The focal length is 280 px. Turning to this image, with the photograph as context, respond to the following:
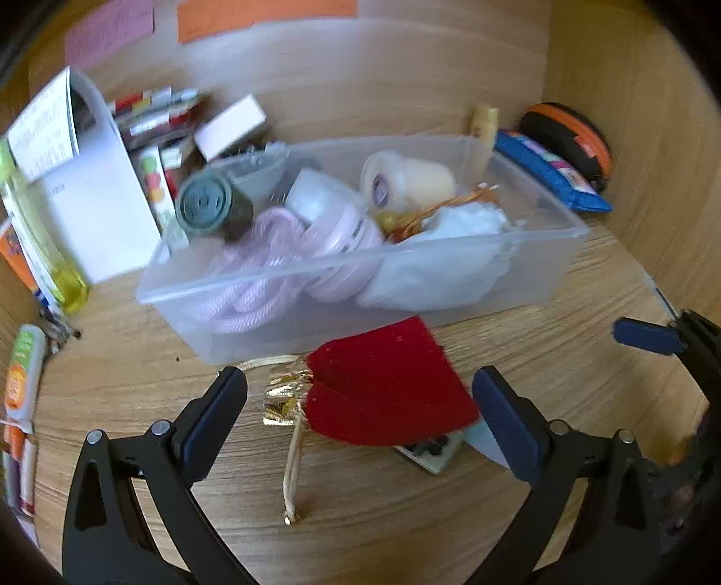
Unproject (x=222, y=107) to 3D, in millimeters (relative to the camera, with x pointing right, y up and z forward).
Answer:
(-162, 215, 243)

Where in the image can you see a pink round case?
(342, 247)

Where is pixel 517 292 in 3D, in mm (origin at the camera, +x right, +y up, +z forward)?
(107, -1, 168)

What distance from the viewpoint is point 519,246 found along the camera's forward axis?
128 mm

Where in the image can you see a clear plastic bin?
[361, 266]

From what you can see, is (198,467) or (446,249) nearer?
(198,467)

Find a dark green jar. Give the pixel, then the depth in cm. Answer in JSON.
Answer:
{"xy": [212, 209], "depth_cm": 14.2}

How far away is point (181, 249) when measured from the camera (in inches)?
5.59

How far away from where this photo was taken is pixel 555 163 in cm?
25.0

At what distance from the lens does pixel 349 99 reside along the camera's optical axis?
0.281 meters

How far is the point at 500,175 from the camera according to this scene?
200mm

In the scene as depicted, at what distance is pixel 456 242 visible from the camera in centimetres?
11.8

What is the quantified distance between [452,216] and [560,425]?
0.413 ft

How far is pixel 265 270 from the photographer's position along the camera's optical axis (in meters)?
0.107

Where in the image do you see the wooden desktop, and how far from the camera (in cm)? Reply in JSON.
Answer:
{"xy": [406, 518], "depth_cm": 9.9}

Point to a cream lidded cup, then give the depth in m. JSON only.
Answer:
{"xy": [410, 182], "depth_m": 0.194}

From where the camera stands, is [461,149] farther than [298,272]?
Yes

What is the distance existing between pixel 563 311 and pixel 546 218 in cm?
8.1

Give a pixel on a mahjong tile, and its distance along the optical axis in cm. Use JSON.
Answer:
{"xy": [431, 452], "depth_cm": 11.0}

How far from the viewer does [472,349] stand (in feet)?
0.542

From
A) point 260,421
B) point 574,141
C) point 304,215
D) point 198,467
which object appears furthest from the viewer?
point 574,141

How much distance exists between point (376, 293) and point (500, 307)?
0.103 metres

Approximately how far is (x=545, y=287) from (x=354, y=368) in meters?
0.148
